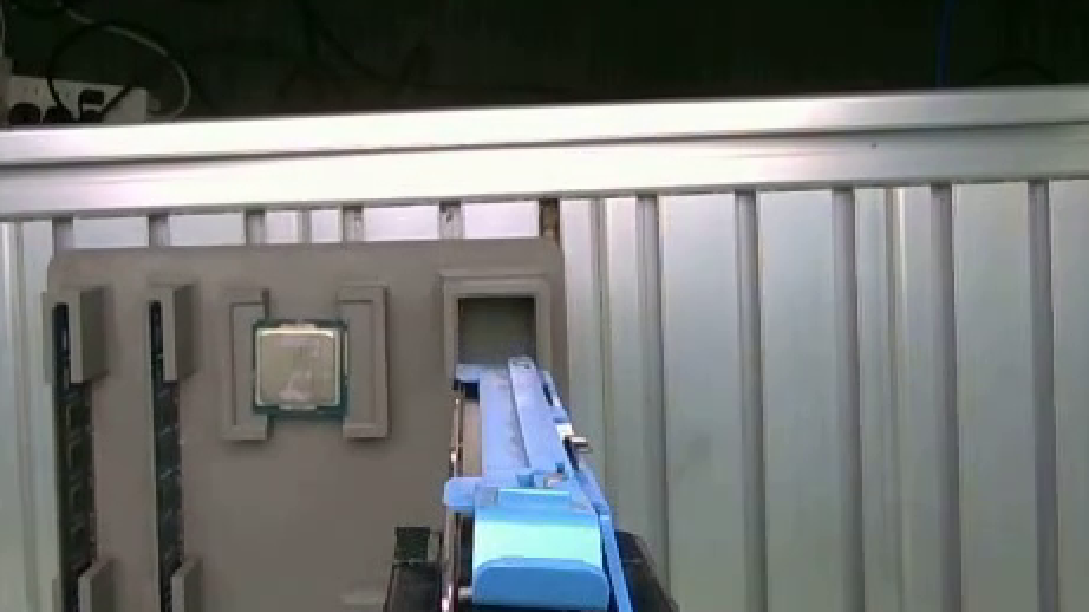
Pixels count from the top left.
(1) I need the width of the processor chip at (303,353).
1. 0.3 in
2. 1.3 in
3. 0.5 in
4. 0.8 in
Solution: 2
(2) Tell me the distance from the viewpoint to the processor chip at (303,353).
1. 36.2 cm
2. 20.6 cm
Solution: 1
